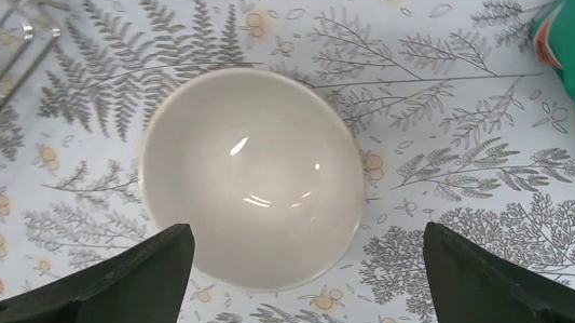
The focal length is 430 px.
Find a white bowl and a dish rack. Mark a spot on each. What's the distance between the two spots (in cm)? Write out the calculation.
White bowl: pixel (249, 160), depth: about 26.2 cm
Dish rack: pixel (12, 28), depth: about 27.3 cm
Difference in the image plane: about 17.9 cm
Depth difference = 27.3 - 26.2 = 1.1 cm
Distance = sqrt(difference in the image plane^2 + depth difference^2) = sqrt(17.9^2 + 1.1^2) = 17.9 cm
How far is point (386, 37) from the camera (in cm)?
23.6
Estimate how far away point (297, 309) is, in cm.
30.0
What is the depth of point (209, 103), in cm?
22.0
